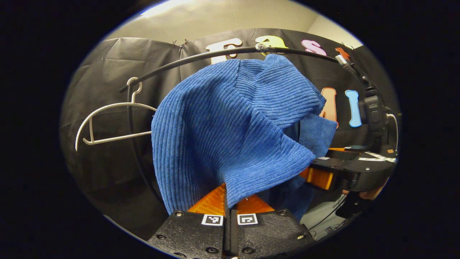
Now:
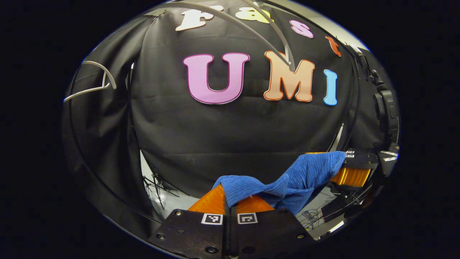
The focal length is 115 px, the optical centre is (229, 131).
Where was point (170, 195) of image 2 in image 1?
hidden
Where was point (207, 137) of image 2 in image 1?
hidden
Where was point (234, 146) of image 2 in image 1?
hidden
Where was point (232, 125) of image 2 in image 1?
hidden
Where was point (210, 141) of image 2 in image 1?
hidden
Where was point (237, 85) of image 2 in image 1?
hidden
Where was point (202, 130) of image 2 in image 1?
hidden
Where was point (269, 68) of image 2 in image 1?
hidden
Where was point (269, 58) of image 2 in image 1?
hidden
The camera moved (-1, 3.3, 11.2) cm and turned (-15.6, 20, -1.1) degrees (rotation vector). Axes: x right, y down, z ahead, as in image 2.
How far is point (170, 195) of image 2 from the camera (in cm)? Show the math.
Same point in image 1: hidden, so can't triangulate
Depth by eye: about 87.7 cm
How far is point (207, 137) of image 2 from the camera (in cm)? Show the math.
Same point in image 1: hidden, so can't triangulate
Depth by eye: about 55.6 cm
